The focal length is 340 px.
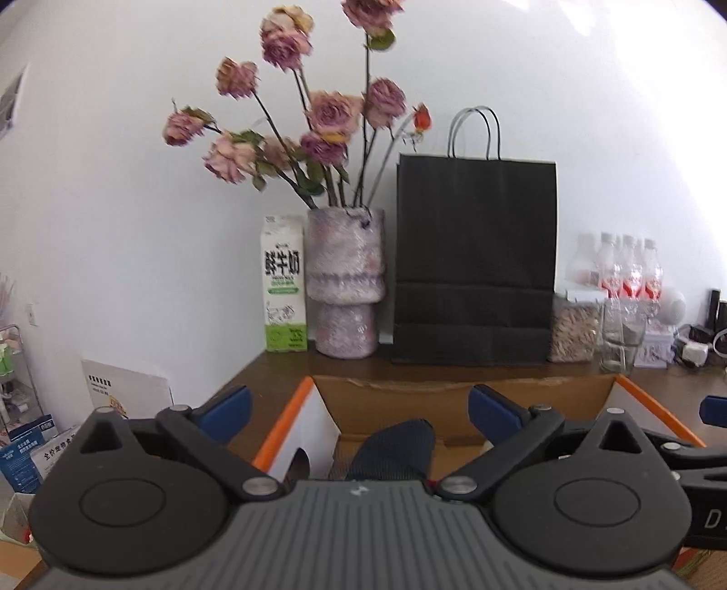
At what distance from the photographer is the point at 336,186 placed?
0.49 m

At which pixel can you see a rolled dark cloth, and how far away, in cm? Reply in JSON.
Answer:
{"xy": [395, 447], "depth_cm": 23.8}

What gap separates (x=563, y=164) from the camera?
52.4 centimetres

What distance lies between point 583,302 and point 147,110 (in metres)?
1.03

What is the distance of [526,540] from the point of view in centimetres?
4.0

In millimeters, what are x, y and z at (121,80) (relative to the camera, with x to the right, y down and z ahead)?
(-663, -619, 606)

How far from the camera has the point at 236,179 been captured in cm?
42.0

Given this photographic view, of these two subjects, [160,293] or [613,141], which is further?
[160,293]

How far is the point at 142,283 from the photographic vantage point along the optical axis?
28.42 inches

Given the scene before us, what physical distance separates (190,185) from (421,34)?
58.4 cm

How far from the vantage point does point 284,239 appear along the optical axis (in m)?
0.55

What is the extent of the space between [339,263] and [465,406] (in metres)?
0.29

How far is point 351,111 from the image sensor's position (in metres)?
0.39

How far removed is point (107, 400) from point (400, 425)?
105.1cm

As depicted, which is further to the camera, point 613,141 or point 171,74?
point 171,74

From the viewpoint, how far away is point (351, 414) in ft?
1.05

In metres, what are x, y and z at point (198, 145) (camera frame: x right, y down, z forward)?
(-0.356, -0.346, 0.626)
